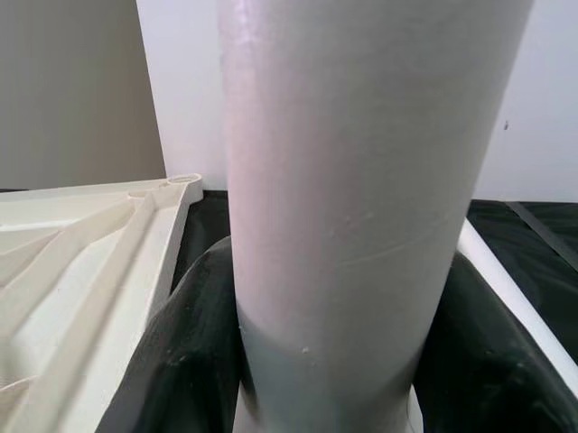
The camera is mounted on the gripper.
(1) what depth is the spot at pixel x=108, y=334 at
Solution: Close to 27.8 centimetres.
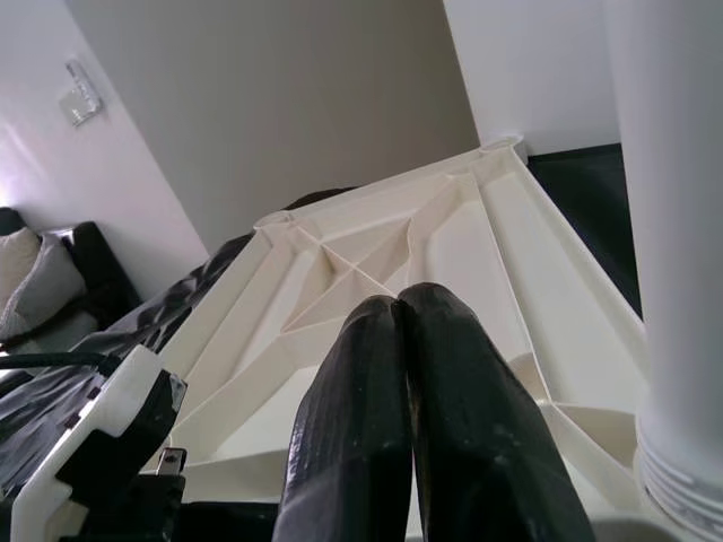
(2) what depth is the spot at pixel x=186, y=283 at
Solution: Close to 65.5 centimetres.
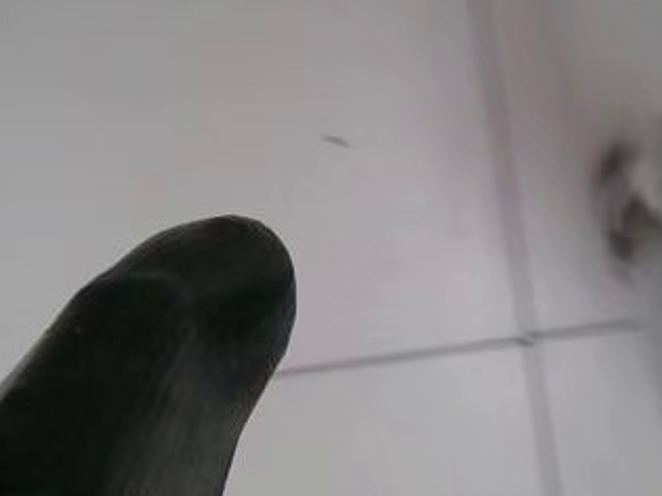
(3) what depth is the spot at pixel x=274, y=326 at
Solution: Close to 9.9 centimetres.
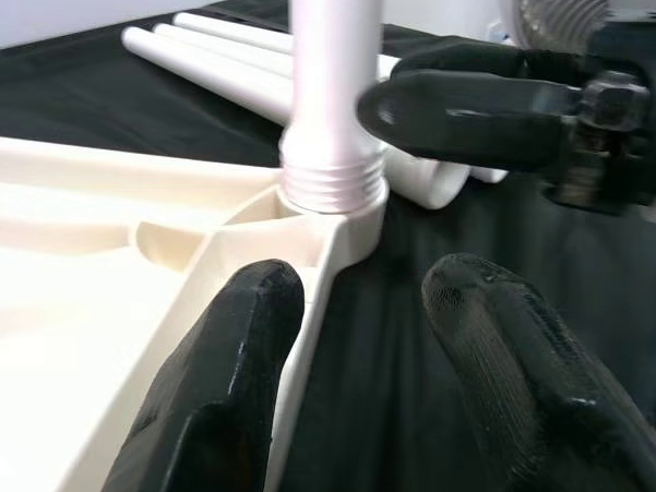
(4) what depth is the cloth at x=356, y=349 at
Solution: Close to 19.5 centimetres.
